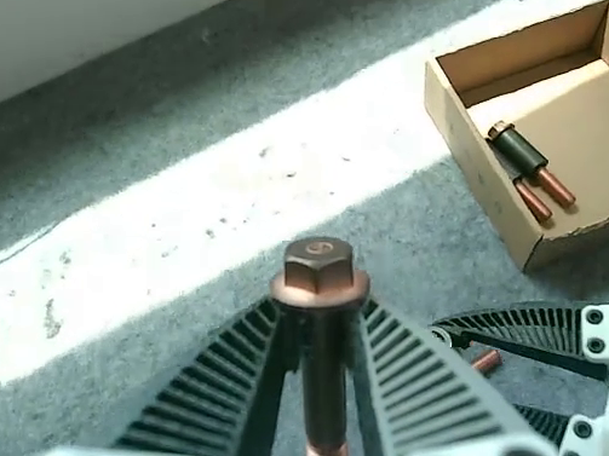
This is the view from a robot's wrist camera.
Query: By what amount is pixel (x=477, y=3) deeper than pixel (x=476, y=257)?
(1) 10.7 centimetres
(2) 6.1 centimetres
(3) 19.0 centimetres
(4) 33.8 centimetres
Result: (1) 10.7 centimetres
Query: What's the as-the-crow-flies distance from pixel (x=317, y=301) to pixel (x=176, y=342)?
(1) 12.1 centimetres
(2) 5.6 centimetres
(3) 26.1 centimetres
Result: (3) 26.1 centimetres
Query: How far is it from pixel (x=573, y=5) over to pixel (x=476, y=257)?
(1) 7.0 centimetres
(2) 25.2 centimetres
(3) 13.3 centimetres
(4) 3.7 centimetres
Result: (2) 25.2 centimetres
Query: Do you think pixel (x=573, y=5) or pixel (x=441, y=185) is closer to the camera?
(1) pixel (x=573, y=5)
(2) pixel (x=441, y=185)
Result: (2) pixel (x=441, y=185)
